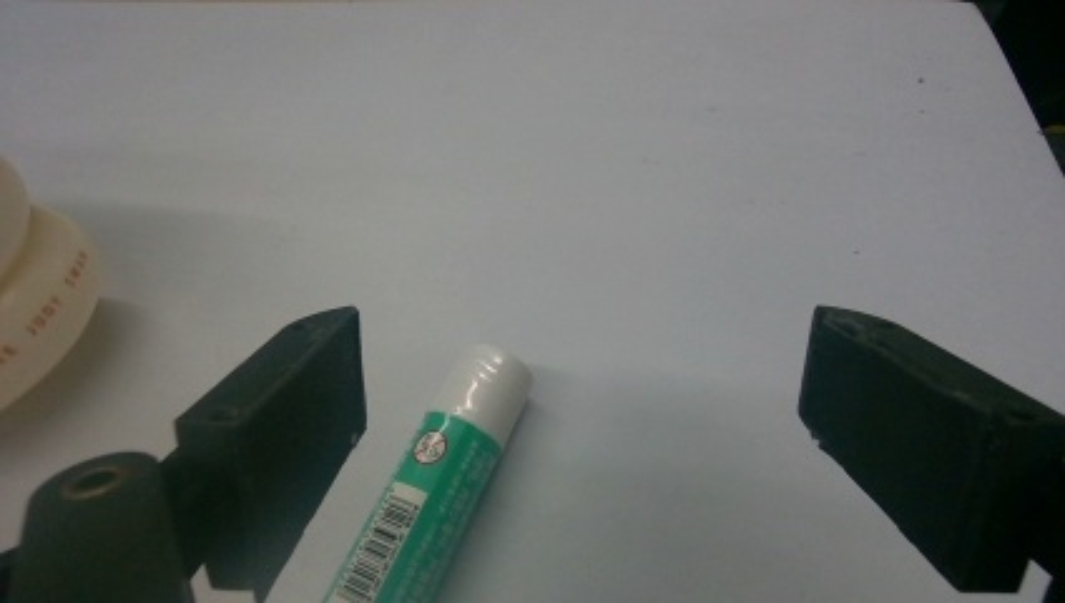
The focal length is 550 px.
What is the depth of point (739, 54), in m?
0.294
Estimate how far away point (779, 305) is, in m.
0.193
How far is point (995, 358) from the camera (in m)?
0.172
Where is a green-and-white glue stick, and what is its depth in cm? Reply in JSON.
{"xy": [393, 569], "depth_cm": 13.3}
